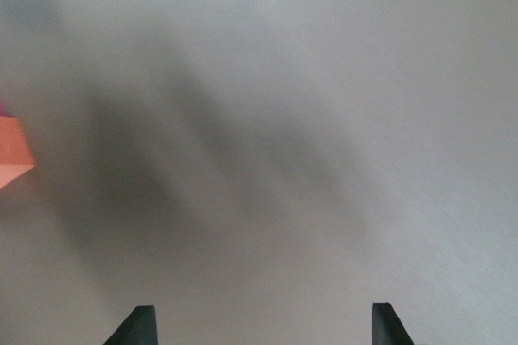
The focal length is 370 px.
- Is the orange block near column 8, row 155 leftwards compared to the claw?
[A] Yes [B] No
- A
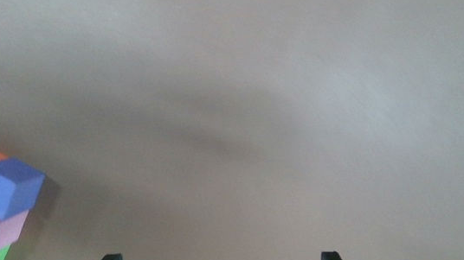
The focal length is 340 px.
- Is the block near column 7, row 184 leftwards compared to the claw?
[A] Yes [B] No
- A
